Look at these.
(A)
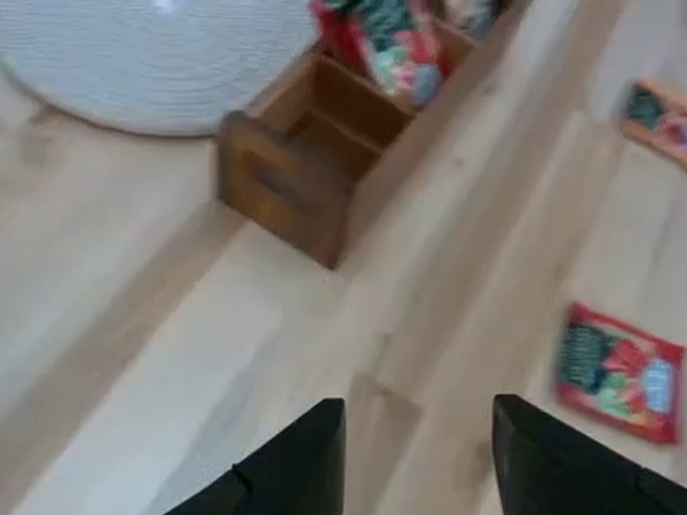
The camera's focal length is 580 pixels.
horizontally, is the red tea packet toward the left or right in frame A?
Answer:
right
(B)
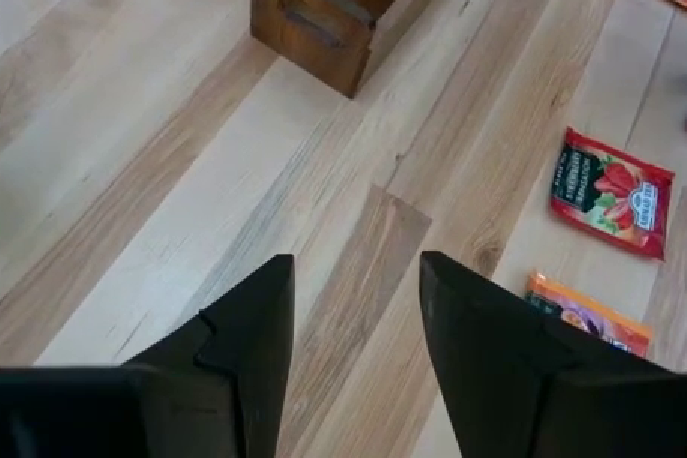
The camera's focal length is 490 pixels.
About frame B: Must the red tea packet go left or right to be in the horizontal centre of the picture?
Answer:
left
